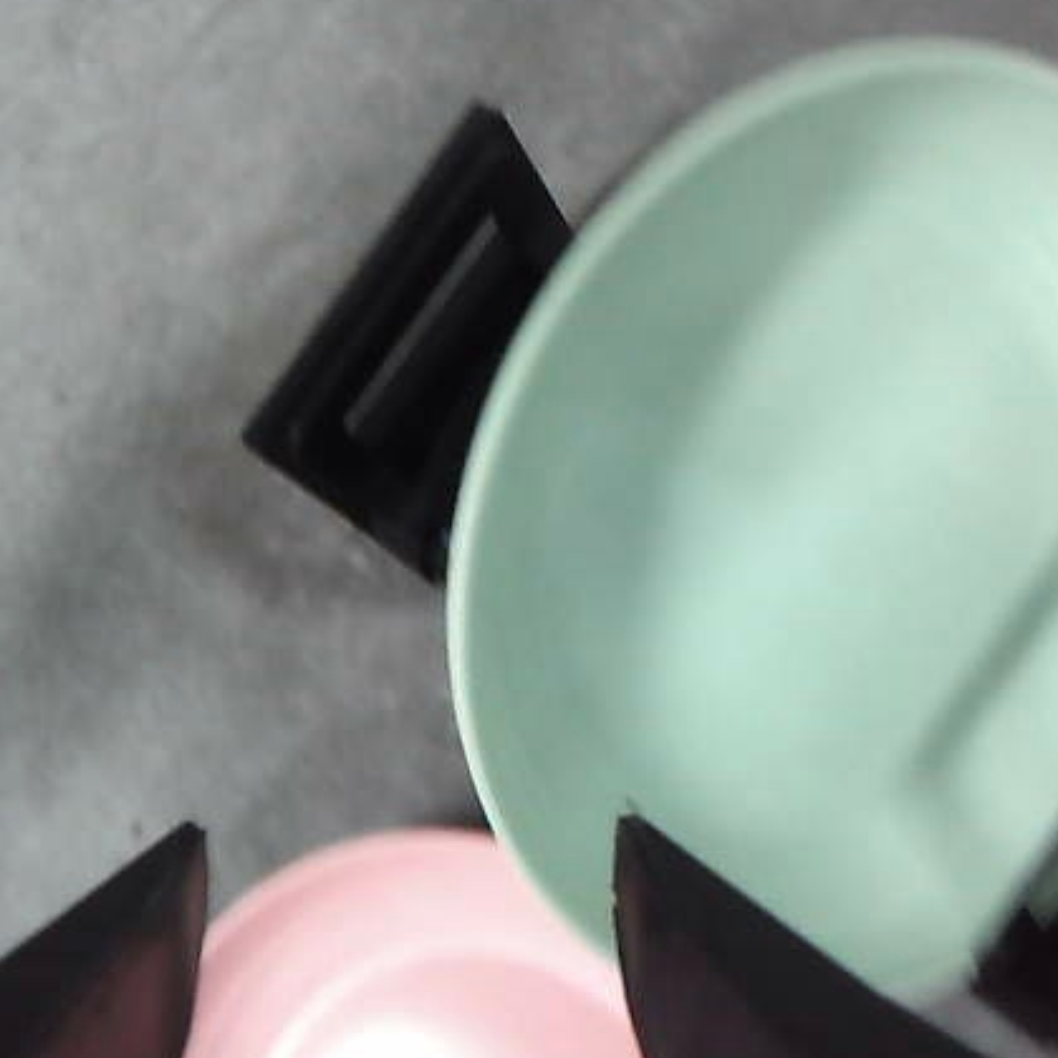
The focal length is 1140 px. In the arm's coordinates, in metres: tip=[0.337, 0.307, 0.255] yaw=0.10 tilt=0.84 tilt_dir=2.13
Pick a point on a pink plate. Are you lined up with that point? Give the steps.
Pink plate: pixel (410, 1041)
Going straight down, the gripper lands at: (759, 956)
Offset right in the image ≈ -0.101 m
Offset up in the image ≈ -0.023 m
Image right, in the arm's axes = (cos(yaw), sin(yaw)) = (cos(0.10), sin(0.10)) = (0.995, 0.100)
Image up, in the arm's axes = (-sin(yaw), cos(yaw)) = (-0.100, 0.995)
Move = offset right · image right + offset up · image up = -0.101 · (0.995, 0.100) + (-0.023) · (-0.100, 0.995) = (-0.098, -0.033) m
Goal = tip + move = (0.337, 0.307) + (-0.098, -0.033) = (0.239, 0.274) m
Length of the move = √((-0.098)² + (-0.033)²) = 0.103 m
Lined up (within 0.02 m)? 0.103 ≥ 0.02, so no
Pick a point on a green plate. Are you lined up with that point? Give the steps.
Green plate: pixel (814, 488)
Going straight down, the gripper lands at: (759, 956)
Offset right in the image ≈ 0.036 m
Offset up in the image ≈ 0.095 m
Image right, in the arm's axes = (cos(yaw), sin(yaw)) = (cos(0.10), sin(0.10)) = (0.995, 0.100)
Image up, in the arm's axes = (-sin(yaw), cos(yaw)) = (-0.100, 0.995)
Move = offset right · image right + offset up · image up = 0.036 · (0.995, 0.100) + 0.095 · (-0.100, 0.995) = (0.026, 0.098) m
Goal = tip + move = (0.337, 0.307) + (0.026, 0.098) = (0.363, 0.405) m
Length of the move = √(0.026² + 0.098²) = 0.101 m
Lined up (within 0.02 m)? 0.101 ≥ 0.02, so no
